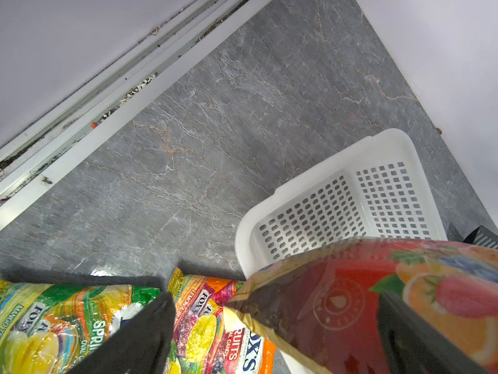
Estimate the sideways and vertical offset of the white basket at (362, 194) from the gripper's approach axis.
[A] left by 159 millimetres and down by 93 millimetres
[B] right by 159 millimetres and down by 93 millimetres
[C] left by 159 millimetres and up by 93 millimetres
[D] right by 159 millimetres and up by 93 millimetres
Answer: [B]
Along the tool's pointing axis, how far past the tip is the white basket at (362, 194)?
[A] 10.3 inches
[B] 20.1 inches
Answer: [A]
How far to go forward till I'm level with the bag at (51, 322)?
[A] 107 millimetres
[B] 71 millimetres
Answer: [B]
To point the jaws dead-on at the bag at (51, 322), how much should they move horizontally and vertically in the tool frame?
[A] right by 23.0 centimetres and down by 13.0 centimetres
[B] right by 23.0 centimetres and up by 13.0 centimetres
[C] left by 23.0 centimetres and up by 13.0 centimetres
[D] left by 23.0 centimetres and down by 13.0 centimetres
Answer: [D]
